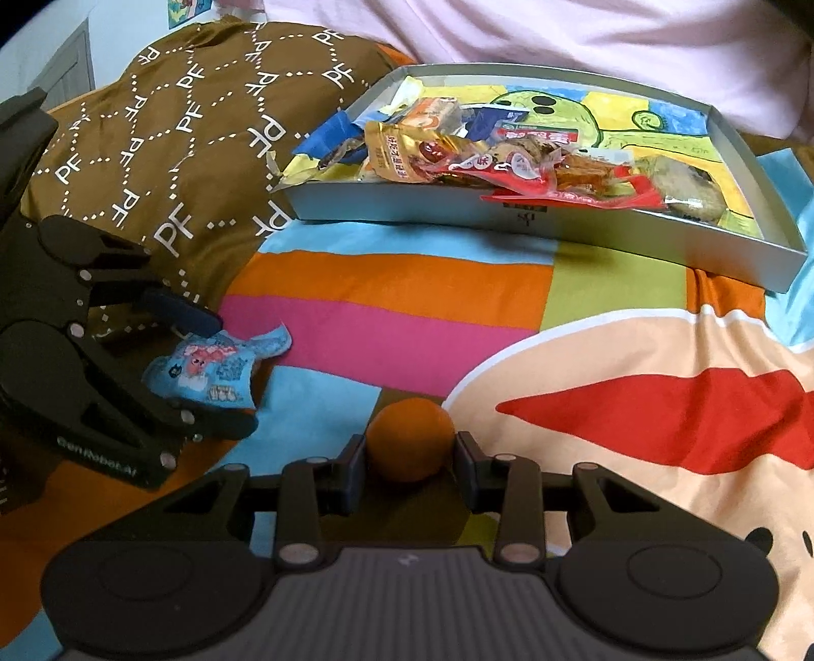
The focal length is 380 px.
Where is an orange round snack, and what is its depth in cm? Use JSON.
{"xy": [411, 437], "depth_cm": 12.9}
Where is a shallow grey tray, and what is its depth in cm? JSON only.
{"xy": [705, 251], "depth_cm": 15.6}
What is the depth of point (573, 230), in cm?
18.6
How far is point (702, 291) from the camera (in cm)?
16.0
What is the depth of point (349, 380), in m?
0.185
